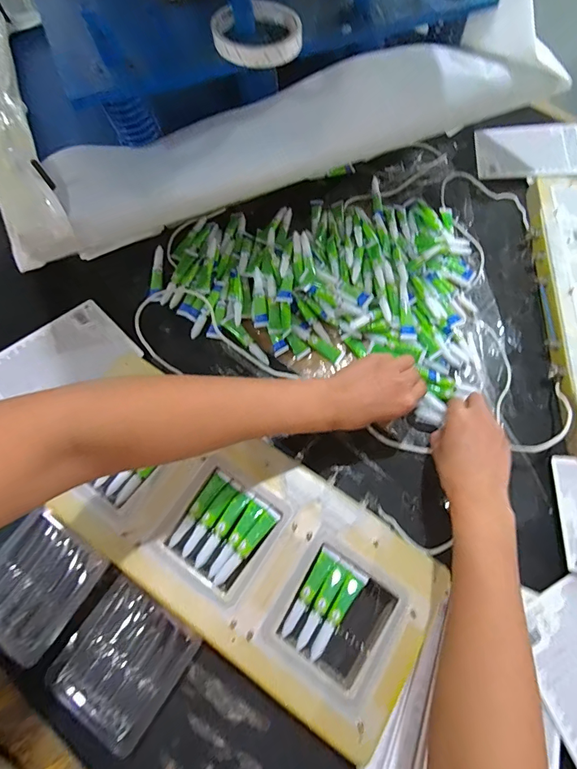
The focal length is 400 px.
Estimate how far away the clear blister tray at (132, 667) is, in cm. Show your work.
Edges: (166, 611), (79, 722)
Real size ≈ 13.3 cm
Apparent size = √((166 - 79)² + (722 - 611)²) = 141 px
Distance = focal length × real size / apparent size = 400 × 13.3 / 141 = 37.7 cm
